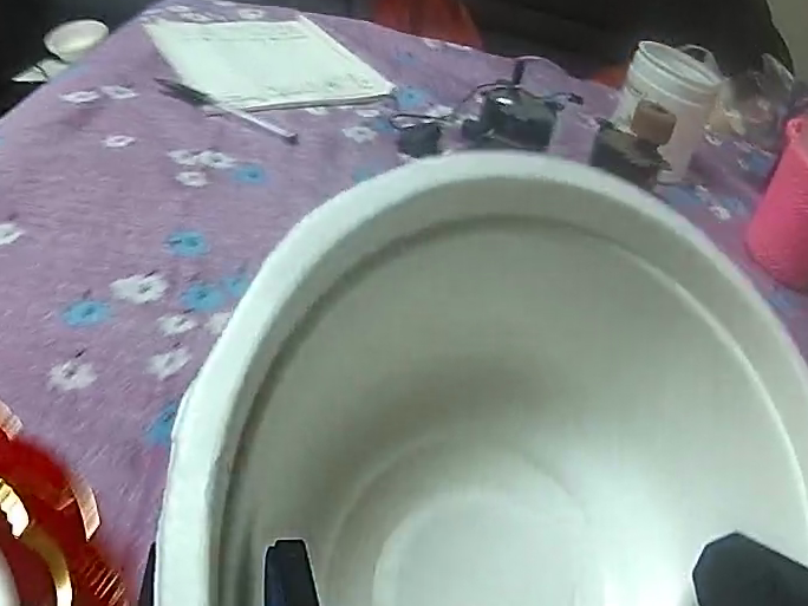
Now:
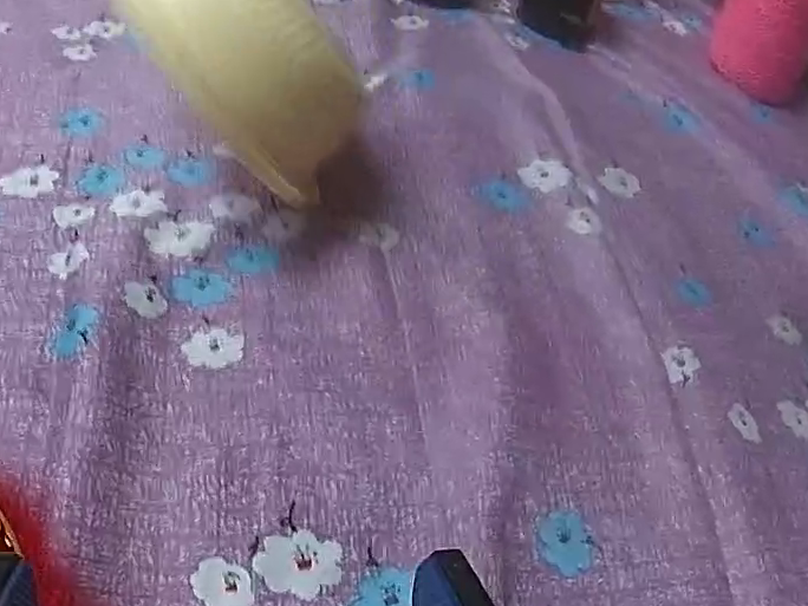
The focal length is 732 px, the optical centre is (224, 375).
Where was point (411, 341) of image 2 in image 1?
hidden
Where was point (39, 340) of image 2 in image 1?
[137, 426]
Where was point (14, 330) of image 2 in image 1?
[117, 413]
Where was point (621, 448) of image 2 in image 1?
hidden
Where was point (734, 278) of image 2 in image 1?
hidden
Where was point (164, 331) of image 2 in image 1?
hidden
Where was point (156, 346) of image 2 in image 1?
hidden
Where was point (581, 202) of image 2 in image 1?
hidden
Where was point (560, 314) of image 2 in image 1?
hidden
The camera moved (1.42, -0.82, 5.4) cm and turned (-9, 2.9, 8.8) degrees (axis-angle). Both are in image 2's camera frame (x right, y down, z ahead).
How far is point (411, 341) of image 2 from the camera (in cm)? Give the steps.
In image 1: hidden, so can't triangulate
Estimated depth ≈ 26.5 cm
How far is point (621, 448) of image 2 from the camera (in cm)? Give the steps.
In image 1: hidden, so can't triangulate
Estimated depth ≈ 23.8 cm
